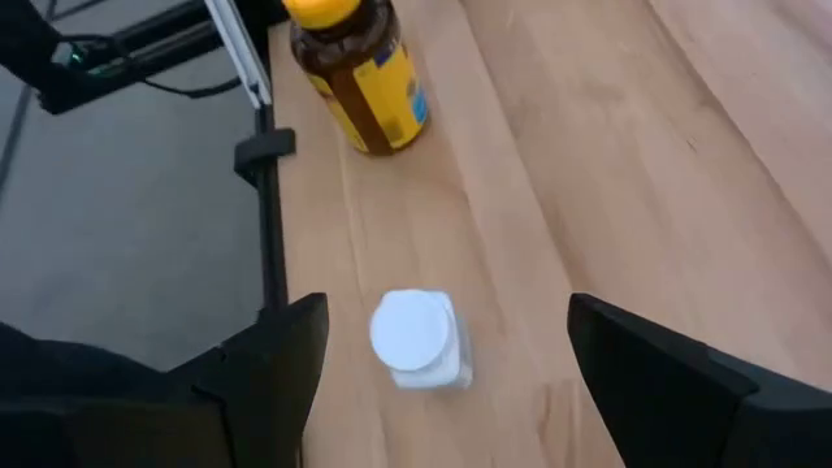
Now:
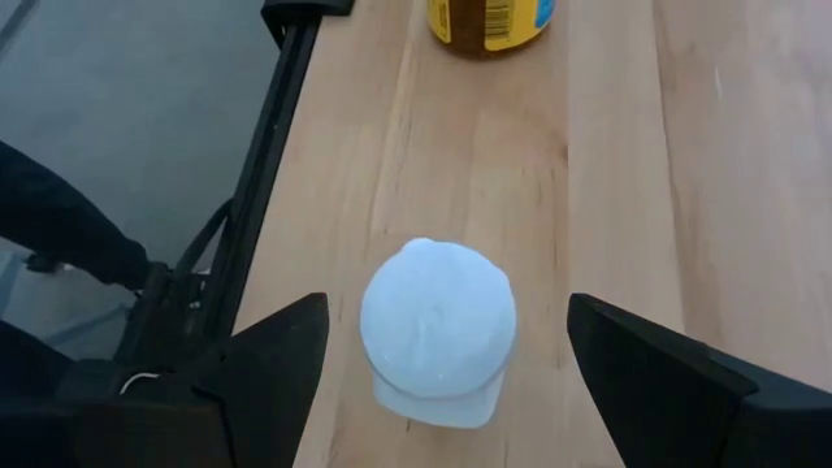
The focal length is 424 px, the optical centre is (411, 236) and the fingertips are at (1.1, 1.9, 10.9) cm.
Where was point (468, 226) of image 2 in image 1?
[422, 269]
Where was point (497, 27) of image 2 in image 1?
[394, 135]
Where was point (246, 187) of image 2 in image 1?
[268, 296]
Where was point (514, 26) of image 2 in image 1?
[404, 129]
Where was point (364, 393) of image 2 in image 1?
[392, 392]
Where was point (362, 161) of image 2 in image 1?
[339, 249]
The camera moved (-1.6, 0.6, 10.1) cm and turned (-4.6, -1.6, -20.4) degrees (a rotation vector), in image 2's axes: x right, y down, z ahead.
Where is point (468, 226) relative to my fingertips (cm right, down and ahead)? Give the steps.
Match in image 1: (422, 269)
Lens distortion: small
Corrected for the turn = (422, 269) rotated by (4.6, 1.6, 20.4) degrees = (427, 239)
Disparity in x = 427 - 468 = -41 px
Pixels from centre = 427 - 411 = 16 px
Depth = (focal length * move right - pixels from centre * move ahead) / disparity = (424 * (-1.6) - 16 * 10.1) / (-41) = (-678.4 - 161.6) / (-41) = -840 / (-41) = 20.5 cm
Right of the camera = (x - centre x) * depth / focal length = (468 - 411) * 20.5 / 424 = 2.8 cm
Down from the camera = (y - centre y) * depth / focal length = (226 - 236) * 20.5 / 424 = -0.5 cm
Offset = (right, down, depth) - fingertips = (2.8, -0.5, 20.5) - (1.1, 1.9, 10.9) = (1.7, -2.4, 9.6) cm
Between the fingers? no
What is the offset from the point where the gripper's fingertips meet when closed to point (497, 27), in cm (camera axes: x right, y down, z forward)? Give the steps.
Match in image 1: (394, 135)
Lens distortion: small
Corrected for the turn = (394, 135) rotated by (4.6, 1.6, 20.4) degrees = (449, 101)
Disparity in y = 101 - 27 = 74 px
Pixels from centre = 101 - 236 = -135 px
Depth = (focal length * move down - pixels from centre * move ahead) / disparity = (424 * 0.6 - (-135) * 10.1) / 74 = (254.4 - (-1363.5)) / 74 = 1617.9 / 74 = 21.9 cm
Right of the camera = (x - centre x) * depth / focal length = (497 - 411) * 21.9 / 424 = 4.4 cm
Down from the camera = (y - centre y) * depth / focal length = (27 - 236) * 21.9 / 424 = -10.8 cm
Offset = (right, down, depth) - fingertips = (4.4, -10.8, 21.9) - (1.1, 1.9, 10.9) = (3.3, -12.7, 11.0) cm
Between the fingers? no
